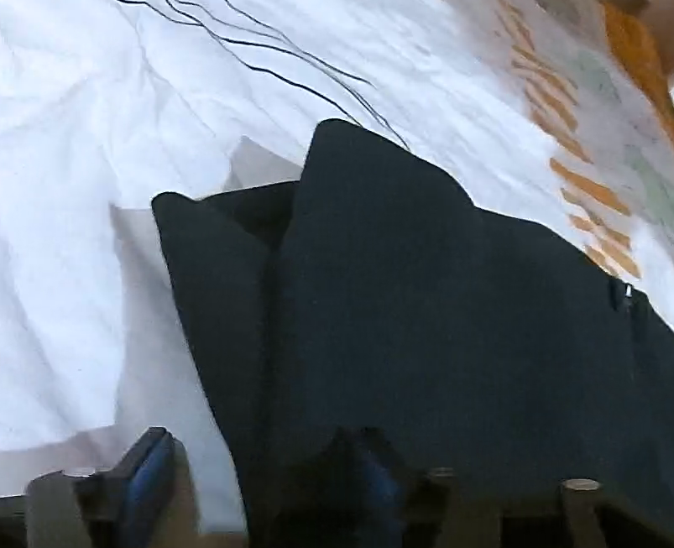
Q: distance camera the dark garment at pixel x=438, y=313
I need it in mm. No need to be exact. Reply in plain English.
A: Maybe 191 mm.
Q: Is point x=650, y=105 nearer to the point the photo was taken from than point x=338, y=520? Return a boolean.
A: False
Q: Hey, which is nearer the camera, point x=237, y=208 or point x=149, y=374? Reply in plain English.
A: Going with point x=149, y=374.
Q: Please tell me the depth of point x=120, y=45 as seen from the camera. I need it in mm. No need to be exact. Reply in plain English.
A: I'd say 224 mm.
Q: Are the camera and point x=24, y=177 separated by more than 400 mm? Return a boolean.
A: False
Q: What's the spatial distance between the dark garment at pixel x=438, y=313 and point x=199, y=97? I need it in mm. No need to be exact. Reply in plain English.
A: approx 132 mm
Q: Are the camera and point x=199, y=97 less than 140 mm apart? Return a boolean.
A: False
